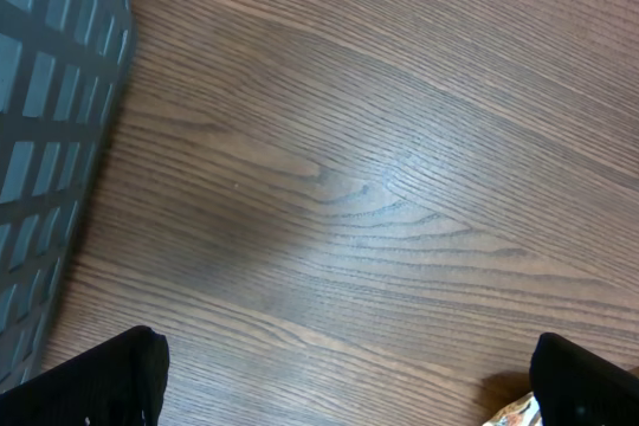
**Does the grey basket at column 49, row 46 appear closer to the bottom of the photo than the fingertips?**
no

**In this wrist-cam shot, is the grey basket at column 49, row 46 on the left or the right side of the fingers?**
left

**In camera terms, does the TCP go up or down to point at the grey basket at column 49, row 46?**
up

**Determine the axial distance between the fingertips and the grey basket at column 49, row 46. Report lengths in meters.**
about 0.091m

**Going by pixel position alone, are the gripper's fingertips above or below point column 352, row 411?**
above

